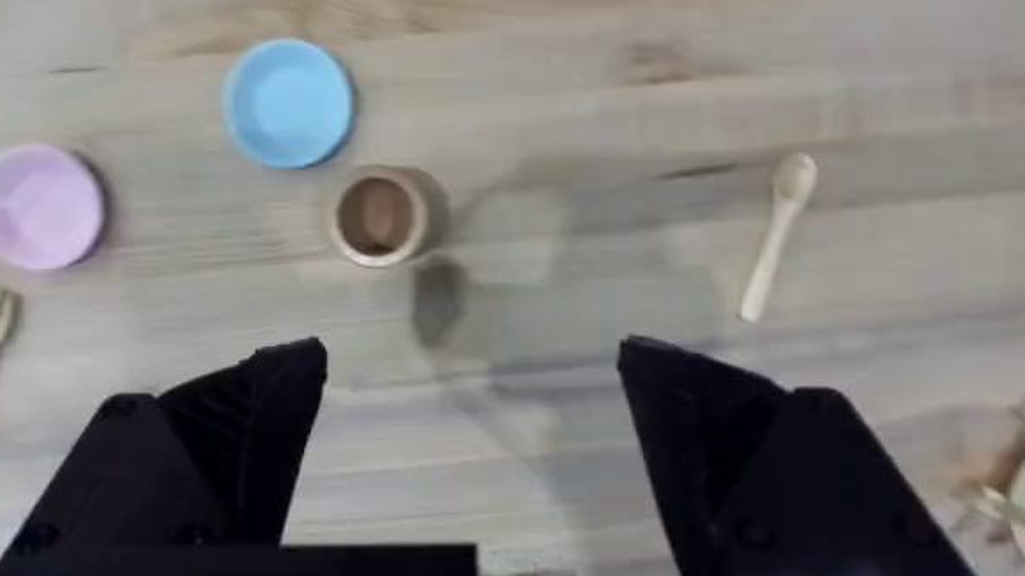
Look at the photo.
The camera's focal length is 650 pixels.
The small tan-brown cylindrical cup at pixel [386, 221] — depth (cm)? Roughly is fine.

39 centimeters

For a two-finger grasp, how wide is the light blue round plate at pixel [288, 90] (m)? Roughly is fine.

0.08 meters

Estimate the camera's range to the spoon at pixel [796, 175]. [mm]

411 millimeters

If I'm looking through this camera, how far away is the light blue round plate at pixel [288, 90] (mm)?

409 millimeters

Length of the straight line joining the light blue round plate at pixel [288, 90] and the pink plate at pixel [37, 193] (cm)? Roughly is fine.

18 centimeters

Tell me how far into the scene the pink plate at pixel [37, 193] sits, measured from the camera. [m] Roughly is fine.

0.42 meters

